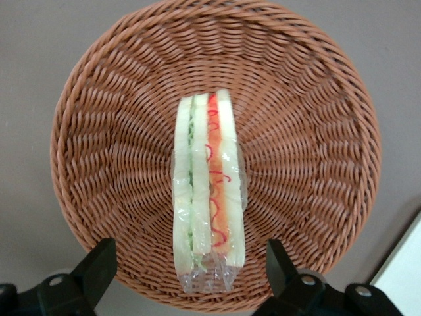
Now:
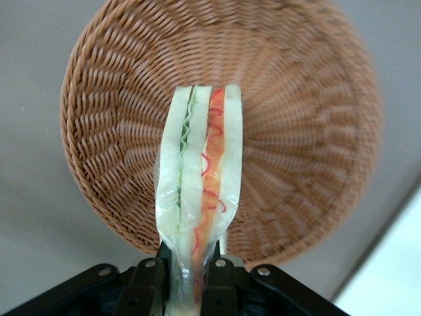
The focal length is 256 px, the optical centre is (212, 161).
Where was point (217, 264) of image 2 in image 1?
on the gripper
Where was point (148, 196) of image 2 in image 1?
[137, 224]
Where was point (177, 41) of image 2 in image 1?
[181, 67]
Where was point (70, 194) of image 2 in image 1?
[49, 218]
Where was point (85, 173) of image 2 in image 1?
[72, 197]
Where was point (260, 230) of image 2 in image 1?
[255, 264]
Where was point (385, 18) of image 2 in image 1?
[377, 64]
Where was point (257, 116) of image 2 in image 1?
[256, 147]
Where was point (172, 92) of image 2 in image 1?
[172, 117]
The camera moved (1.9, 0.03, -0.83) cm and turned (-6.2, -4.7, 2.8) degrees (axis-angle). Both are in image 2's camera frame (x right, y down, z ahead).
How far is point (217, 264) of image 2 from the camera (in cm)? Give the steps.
Same point in image 1: it moves with the camera, so can't triangulate
Depth ~ 11.6 cm
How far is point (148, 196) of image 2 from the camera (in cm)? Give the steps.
Same point in image 1: (137, 224)
Lens distortion: small
With the camera's turn undone = (137, 224) rotated by (6.2, 4.7, -2.8) degrees = (163, 197)
Parallax in x = 163 - 148 = 15 px
Pixels from centre = 163 - 212 = -49 px
Depth = (focal length * move right - pixels from centre * move ahead) / parallax = (256 * 1.9 - (-49) * (-0.83)) / 15 = (486.4 - 40.67) / 15 = 445.73 / 15 = 29.7 cm
